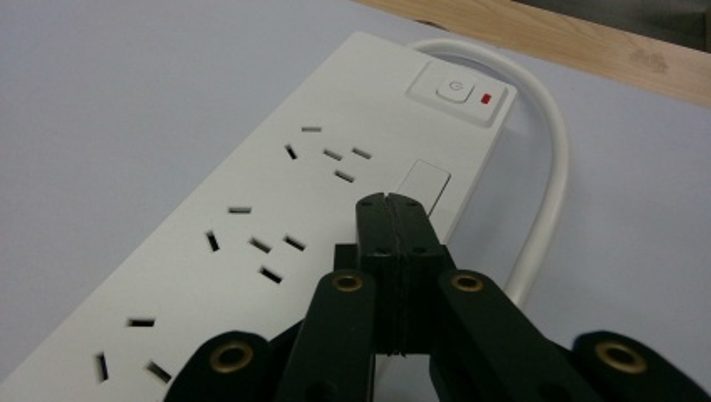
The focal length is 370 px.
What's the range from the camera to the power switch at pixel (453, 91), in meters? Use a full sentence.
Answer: Seen from the camera, the power switch at pixel (453, 91) lies at a depth of 0.156 meters.
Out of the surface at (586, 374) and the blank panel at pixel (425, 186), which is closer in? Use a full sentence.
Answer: Of the surface at (586, 374) and the blank panel at pixel (425, 186), nearest the camera position is the surface at (586, 374).
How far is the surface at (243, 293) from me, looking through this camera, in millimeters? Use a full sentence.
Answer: The distance between the lens and the surface at (243, 293) is 109 millimeters.
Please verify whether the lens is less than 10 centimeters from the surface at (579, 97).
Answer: no
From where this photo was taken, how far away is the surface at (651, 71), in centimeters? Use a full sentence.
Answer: The z-distance from the camera to the surface at (651, 71) is 24.4 centimeters.
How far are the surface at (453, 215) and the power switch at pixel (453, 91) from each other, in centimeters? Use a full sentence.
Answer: The estimated distance from the power switch at pixel (453, 91) to the surface at (453, 215) is 6.1 centimeters.
